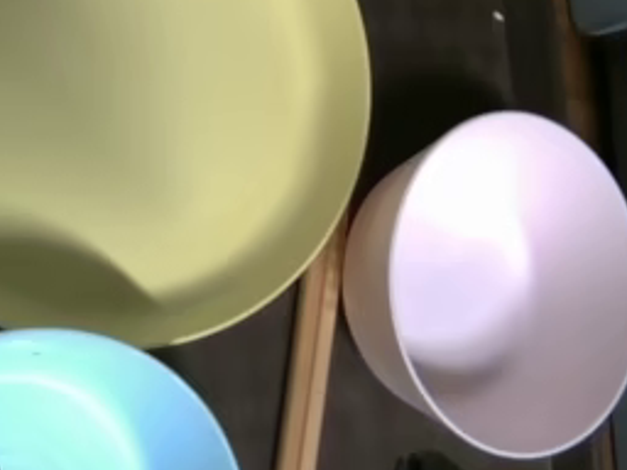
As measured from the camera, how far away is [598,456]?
37.3cm

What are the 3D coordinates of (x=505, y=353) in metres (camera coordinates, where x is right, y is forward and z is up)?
(0.076, 0.341, -0.048)

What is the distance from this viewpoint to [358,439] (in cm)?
30.6

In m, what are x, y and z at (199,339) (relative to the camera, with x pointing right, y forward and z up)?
(-0.040, 0.276, -0.036)

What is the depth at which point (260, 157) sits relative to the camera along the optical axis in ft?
0.958

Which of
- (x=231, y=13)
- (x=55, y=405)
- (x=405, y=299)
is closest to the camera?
(x=55, y=405)

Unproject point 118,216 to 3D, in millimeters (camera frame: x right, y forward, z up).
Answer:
(-66, 262, 6)

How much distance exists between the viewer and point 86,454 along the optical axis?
0.249m

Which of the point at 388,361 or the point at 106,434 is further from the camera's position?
the point at 388,361

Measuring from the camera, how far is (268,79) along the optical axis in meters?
0.295

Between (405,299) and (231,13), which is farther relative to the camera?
(405,299)

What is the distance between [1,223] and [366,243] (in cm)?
12.4

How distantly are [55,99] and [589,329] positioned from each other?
220 mm

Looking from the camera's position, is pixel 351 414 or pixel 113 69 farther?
pixel 351 414

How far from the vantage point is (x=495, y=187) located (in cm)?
32.5

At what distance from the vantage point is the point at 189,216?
10.86 inches

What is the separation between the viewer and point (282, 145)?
0.296m

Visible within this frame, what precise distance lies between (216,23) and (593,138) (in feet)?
0.630

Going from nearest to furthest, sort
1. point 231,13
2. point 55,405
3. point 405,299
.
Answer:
point 55,405 < point 231,13 < point 405,299

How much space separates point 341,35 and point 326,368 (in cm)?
12.2

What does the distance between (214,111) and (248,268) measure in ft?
0.189

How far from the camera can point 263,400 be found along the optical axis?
0.287 metres

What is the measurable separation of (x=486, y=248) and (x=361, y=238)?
0.075 metres
